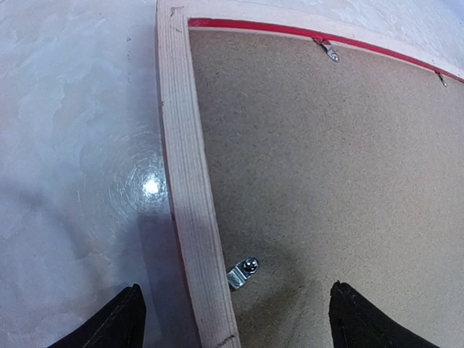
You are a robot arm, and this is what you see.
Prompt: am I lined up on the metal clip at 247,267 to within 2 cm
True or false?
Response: true

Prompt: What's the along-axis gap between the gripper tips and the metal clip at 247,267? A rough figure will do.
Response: roughly 1 cm

